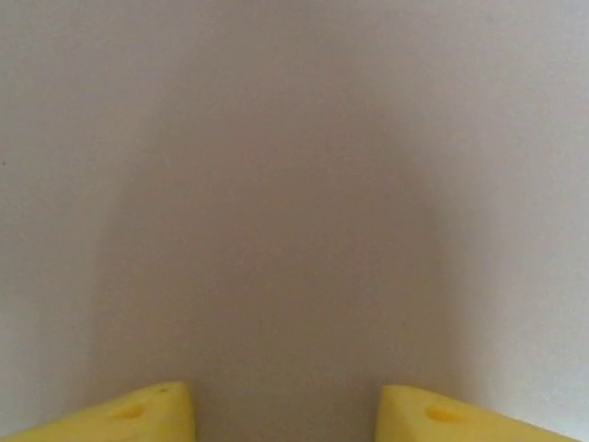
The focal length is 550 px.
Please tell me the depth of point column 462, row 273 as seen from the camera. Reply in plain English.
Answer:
It's about 0.092 meters away.
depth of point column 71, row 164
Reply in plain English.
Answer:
I'd say 0.088 meters.
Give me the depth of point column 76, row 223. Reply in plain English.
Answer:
Roughly 0.089 meters.
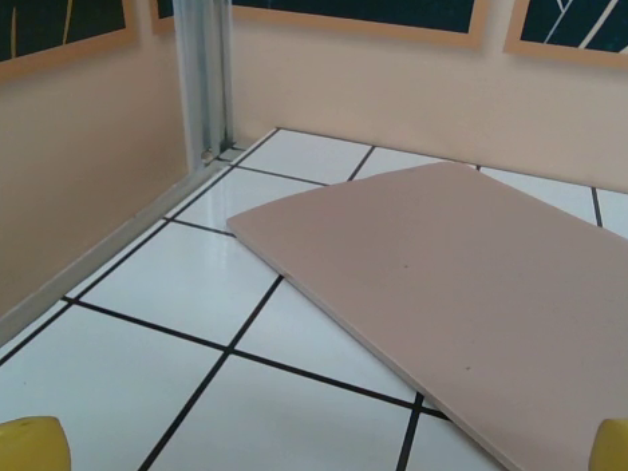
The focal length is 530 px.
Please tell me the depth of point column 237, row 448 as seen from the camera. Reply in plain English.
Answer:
It's about 0.226 meters away.
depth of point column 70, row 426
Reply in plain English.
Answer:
I'd say 0.233 meters.
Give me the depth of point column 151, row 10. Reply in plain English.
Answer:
Roughly 0.448 meters.
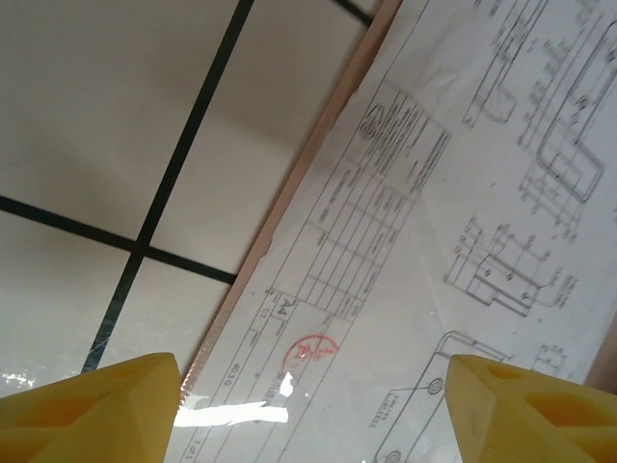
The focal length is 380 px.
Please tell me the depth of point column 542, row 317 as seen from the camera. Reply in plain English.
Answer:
It's about 0.198 meters away.
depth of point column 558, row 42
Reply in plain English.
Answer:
I'd say 0.163 meters.
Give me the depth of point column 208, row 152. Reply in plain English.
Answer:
Roughly 0.121 meters.
